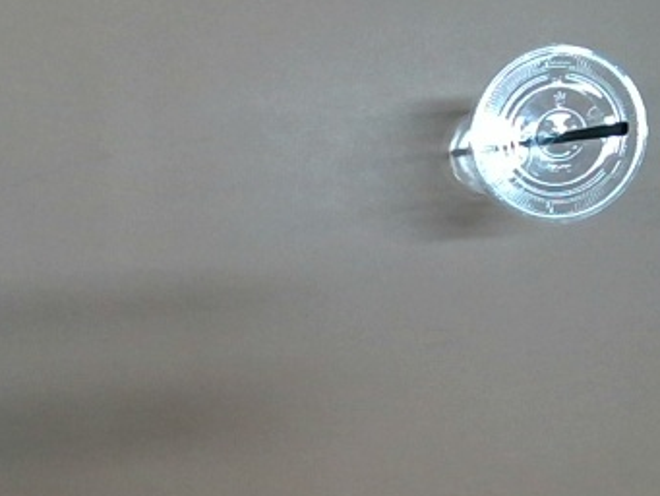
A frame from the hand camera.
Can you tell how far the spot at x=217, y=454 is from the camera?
Close to 56.8cm.
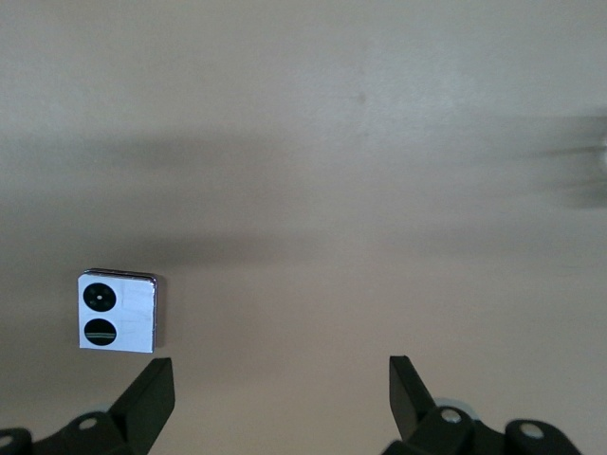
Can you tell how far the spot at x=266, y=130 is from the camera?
Close to 34.8cm.
